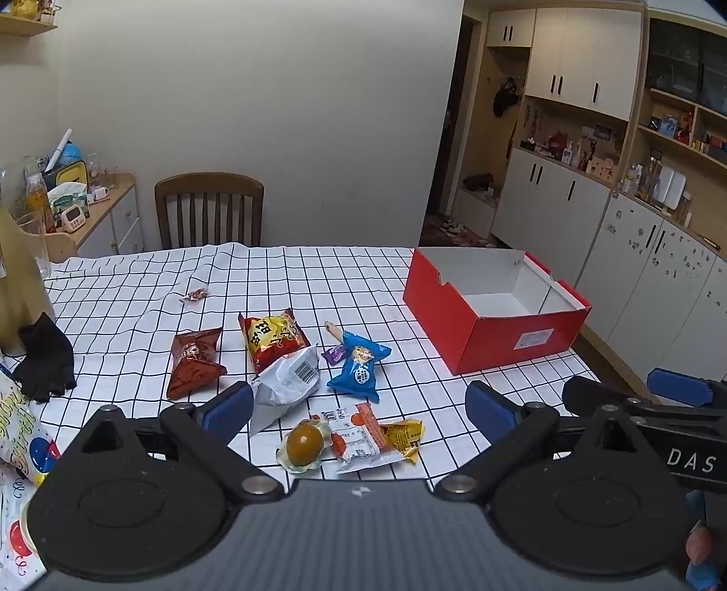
| farther item, the checked tablecloth at (136, 290) vs the spot at pixel (557, 227) | spot at pixel (557, 227) |
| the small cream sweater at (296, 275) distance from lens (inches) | No small cream sweater in this image |
| brown packet pixel | (192, 361) |
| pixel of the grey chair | Not in frame |
